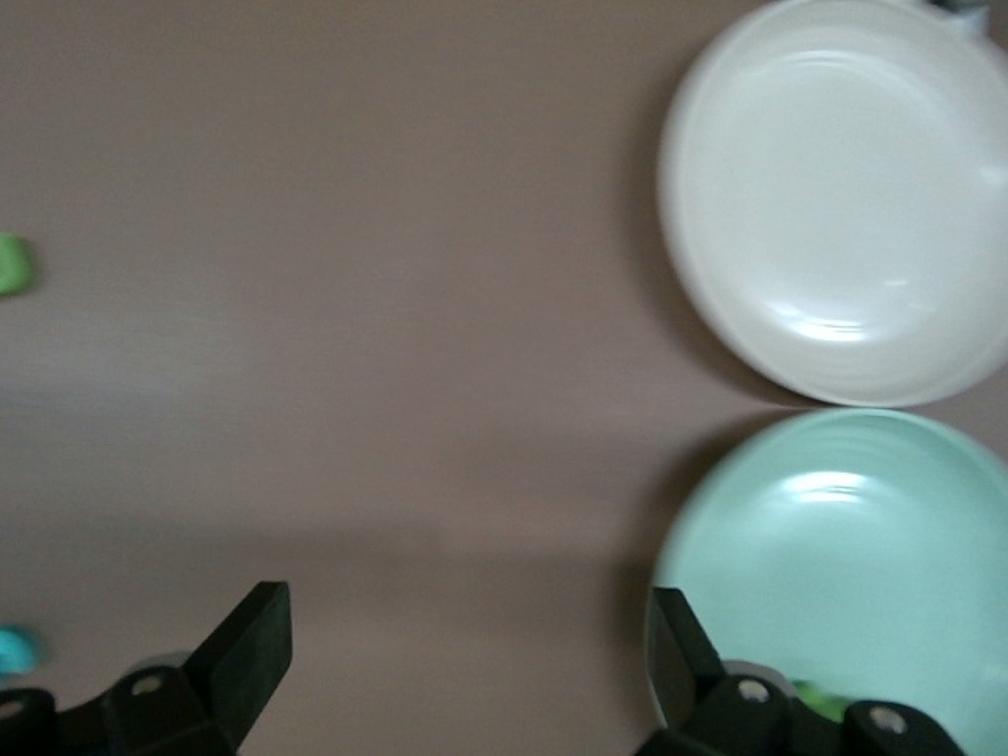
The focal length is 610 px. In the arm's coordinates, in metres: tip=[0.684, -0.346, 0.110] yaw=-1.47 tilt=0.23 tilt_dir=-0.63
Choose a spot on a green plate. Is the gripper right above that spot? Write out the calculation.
Green plate: pixel (838, 555)
Where the gripper would land: (448, 544)
Offset right in the image ≈ 0.191 m
Offset up in the image ≈ -0.014 m
Image right, in the arm's axes = (cos(yaw), sin(yaw)) = (cos(-1.47), sin(-1.47)) = (0.101, -0.995)
Image up, in the arm's axes = (-sin(yaw), cos(yaw)) = (0.995, 0.101)
Move = offset right · image right + offset up · image up = 0.191 · (0.101, -0.995) + (-0.014) · (0.995, 0.101) = (0.005, -0.191) m
Target = tip + move = (0.684, -0.346) + (0.005, -0.191) = (0.689, -0.537) m
Length of the move = √(0.005² + (-0.191)²) = 0.191 m
Lined up (within 0.02 m)? 0.191 ≥ 0.02, so no
